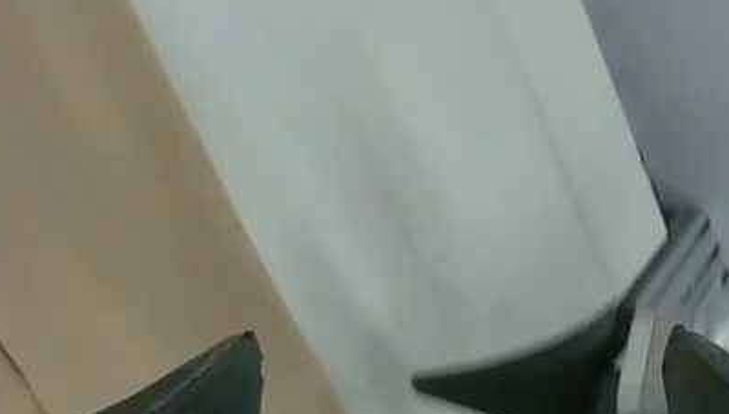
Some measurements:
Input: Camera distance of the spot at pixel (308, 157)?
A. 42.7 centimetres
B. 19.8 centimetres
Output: A
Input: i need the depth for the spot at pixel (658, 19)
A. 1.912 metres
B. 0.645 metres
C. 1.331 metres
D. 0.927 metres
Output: B
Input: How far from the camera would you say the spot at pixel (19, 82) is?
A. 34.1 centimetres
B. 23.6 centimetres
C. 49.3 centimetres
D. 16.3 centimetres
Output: A
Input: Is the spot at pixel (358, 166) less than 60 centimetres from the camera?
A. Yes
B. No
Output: A
